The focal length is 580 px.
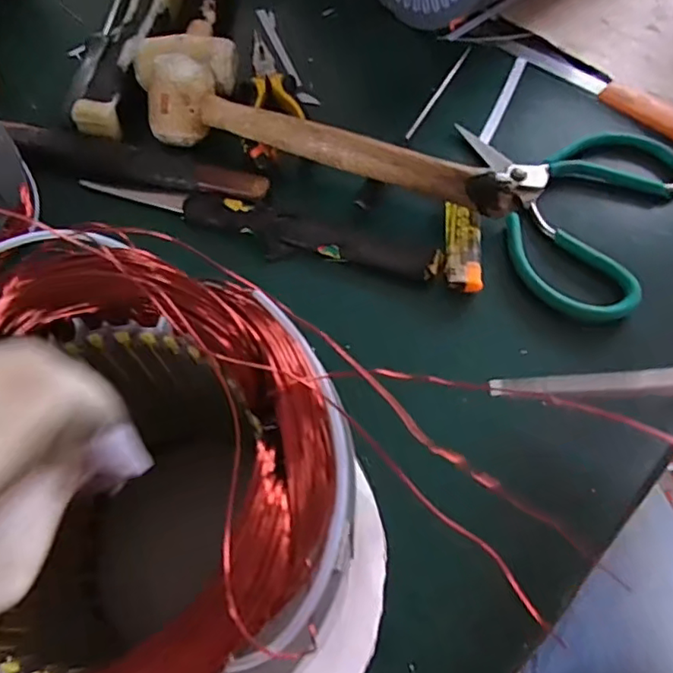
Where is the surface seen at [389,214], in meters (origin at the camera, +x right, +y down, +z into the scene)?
(0.037, -0.085, 0.400)

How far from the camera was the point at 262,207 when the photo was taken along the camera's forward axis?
0.39m

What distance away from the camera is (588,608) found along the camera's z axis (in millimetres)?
454

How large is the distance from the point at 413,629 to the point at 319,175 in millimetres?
307

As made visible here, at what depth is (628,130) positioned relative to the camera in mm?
426

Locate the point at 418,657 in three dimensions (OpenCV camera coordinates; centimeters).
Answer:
(4.0, 15.7, 28.2)

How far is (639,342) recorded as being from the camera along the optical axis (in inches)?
14.32

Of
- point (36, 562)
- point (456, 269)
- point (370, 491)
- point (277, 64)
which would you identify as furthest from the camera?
point (277, 64)

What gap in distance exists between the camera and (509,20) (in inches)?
20.45

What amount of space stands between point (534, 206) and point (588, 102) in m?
0.13

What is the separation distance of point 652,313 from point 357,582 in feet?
0.83

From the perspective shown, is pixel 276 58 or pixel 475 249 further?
pixel 276 58

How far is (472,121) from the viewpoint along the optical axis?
1.458 feet

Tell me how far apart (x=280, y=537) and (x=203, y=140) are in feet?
1.16

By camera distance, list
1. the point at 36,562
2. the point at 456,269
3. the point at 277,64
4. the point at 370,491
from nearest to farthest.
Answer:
the point at 36,562 < the point at 370,491 < the point at 456,269 < the point at 277,64

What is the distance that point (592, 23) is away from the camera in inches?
20.38

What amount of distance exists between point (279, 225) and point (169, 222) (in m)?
0.08

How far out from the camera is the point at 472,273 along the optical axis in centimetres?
36.8

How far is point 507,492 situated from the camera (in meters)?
0.31

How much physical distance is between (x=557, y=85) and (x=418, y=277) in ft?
0.74

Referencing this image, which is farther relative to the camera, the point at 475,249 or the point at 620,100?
the point at 620,100

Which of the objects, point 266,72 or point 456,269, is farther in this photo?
point 266,72

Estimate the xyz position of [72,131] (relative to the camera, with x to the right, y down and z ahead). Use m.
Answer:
(-0.199, -0.155, 0.433)
